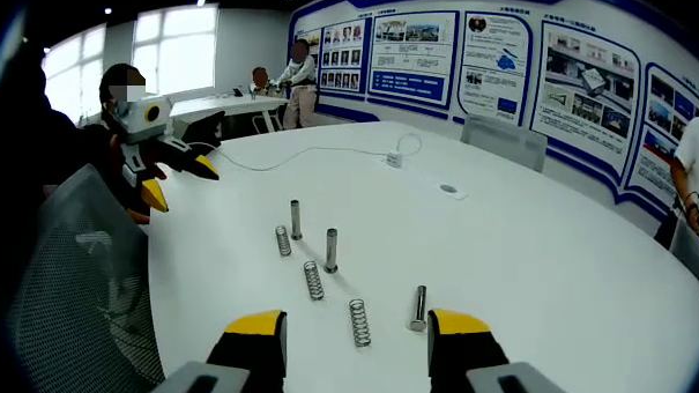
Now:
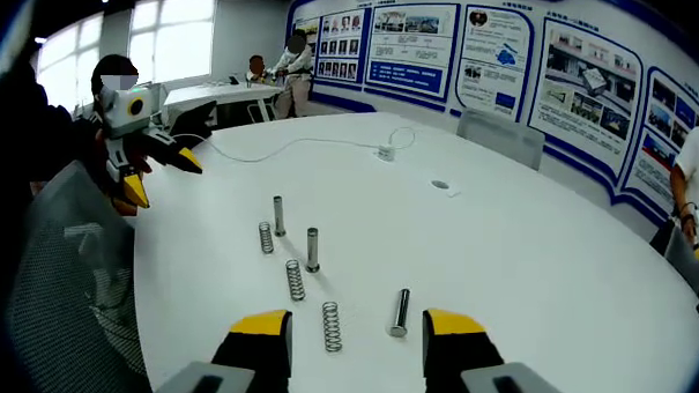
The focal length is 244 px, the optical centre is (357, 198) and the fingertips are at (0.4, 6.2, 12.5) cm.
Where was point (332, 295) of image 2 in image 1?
[352, 293]
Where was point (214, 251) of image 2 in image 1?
[231, 255]
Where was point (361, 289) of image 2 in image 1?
[378, 287]
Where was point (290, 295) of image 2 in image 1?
[309, 294]
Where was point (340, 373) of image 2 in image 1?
[352, 372]
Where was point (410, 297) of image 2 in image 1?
[427, 294]
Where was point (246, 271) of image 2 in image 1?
[263, 273]
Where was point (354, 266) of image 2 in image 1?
[370, 266]
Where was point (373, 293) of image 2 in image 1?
[390, 291]
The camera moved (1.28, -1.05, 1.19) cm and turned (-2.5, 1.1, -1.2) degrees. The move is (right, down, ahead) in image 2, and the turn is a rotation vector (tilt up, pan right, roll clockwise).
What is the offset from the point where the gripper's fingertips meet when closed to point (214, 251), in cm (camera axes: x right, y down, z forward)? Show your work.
Same point in image 1: (231, 255)
Lens distortion: too large to triangulate
Depth ~ 27.7 cm
Right of the camera ~ -19.0 cm
Down from the camera ~ 7.0 cm
From the fingertips = (right, down, depth) - fingertips = (-19.0, 7.0, 27.7) - (0.4, 6.2, 12.5) = (-19.4, 0.8, 15.2) cm
Between the fingers? no
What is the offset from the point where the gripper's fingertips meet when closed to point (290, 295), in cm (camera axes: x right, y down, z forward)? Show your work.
Same point in image 1: (309, 294)
Lens distortion: too large to triangulate
Depth ~ 24.2 cm
Right of the camera ~ -7.3 cm
Down from the camera ~ 10.5 cm
From the fingertips = (right, down, depth) - fingertips = (-7.3, 10.5, 24.2) - (0.4, 6.2, 12.5) = (-7.7, 4.3, 11.7) cm
Between the fingers? no
